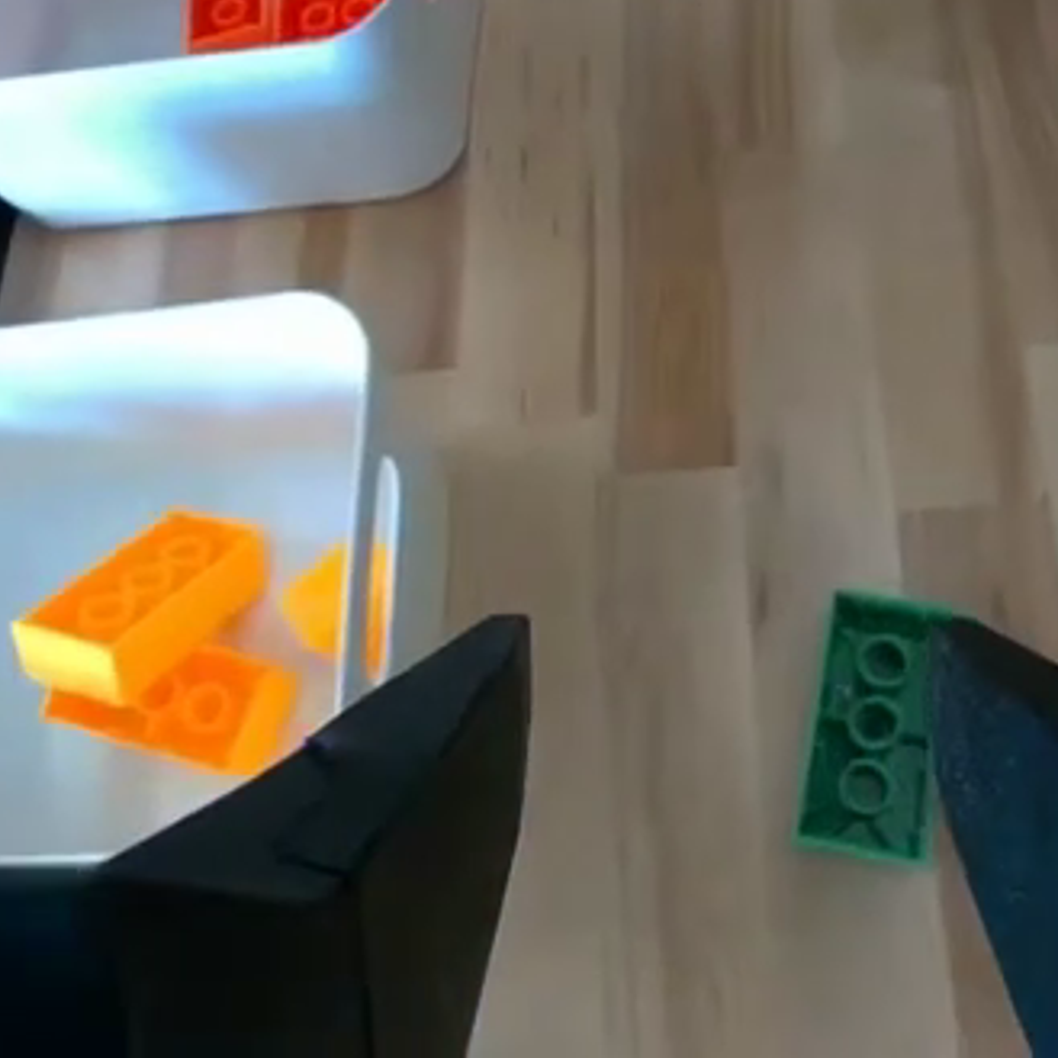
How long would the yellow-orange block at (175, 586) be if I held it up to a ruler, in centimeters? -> 6.9cm.
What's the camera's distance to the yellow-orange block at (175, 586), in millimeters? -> 288mm.
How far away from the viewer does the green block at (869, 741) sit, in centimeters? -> Roughly 26.3cm from the viewpoint.
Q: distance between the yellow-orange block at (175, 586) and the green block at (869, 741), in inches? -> Best guess: 7.6in.
